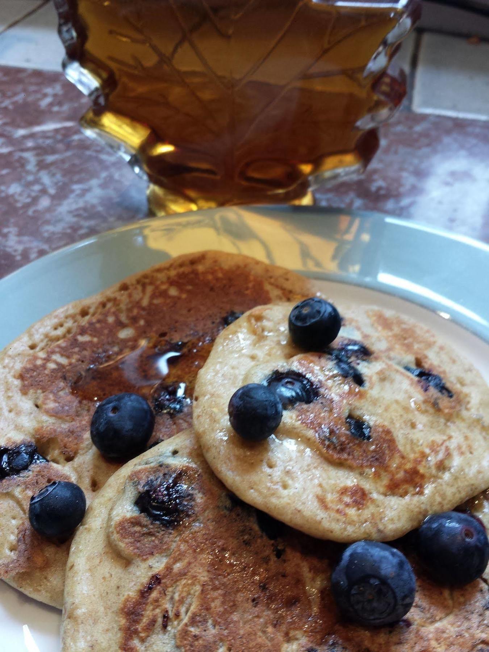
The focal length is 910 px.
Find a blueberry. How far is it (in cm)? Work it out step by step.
Pixel: (373, 583)
Endpoints: (346, 548), (400, 619)
Span in the image = sqrt((400 - 346)^2 + (619 - 548)^2) = 89 px
Real span ≈ 1.6 cm
Depth = focal length * real span / span in the image = 910 * 1.6 / 89 = 16.4 cm
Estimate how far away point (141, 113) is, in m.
0.241
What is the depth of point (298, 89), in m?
0.230
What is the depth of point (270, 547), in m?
0.174
